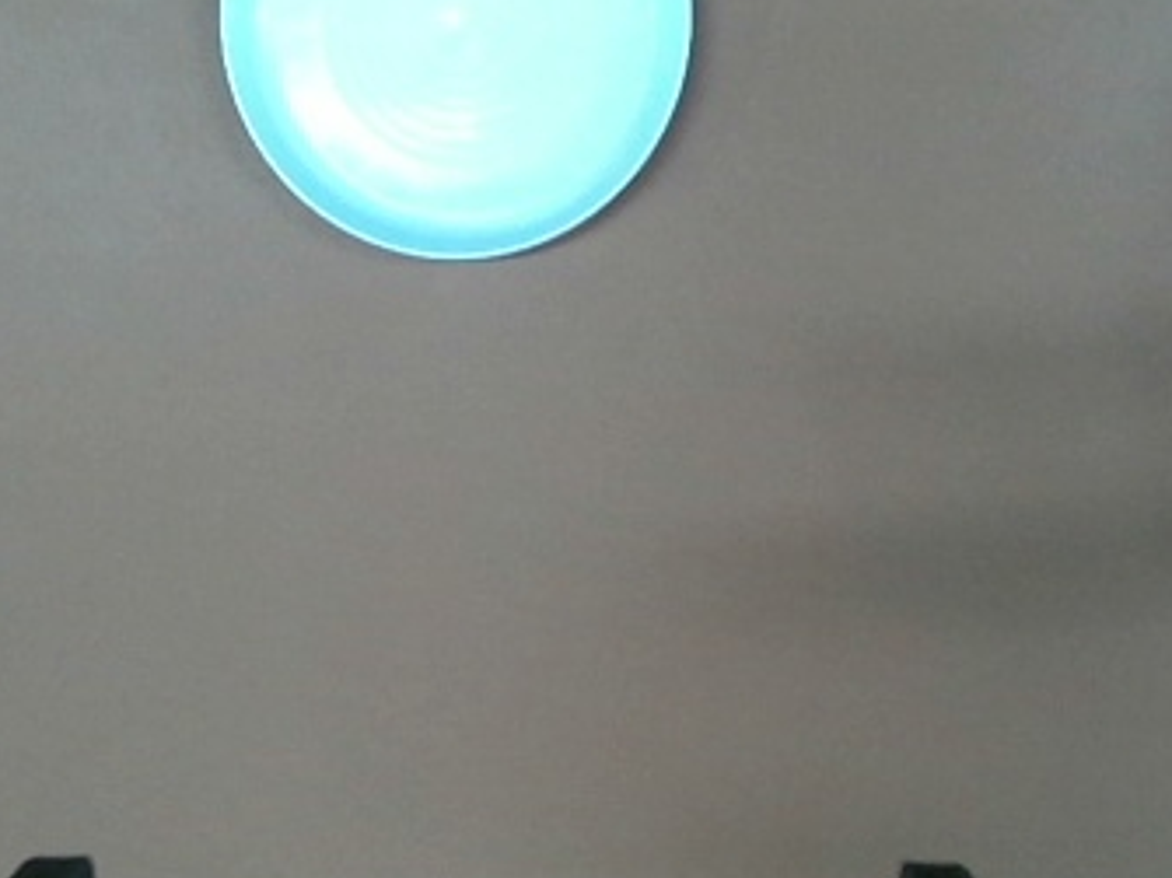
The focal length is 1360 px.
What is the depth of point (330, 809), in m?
0.601
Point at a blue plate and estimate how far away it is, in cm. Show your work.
Location: (456, 1)
Opposite edges: (222, 15), (690, 15)
Apparent span = 690 - 222 = 468 px
Physical span ~ 18.7 cm
Depth = focal length * physical span / apparent span = 1360 * 18.7 / 468 = 54.3 cm
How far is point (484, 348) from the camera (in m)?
0.569
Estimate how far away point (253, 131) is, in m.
0.541
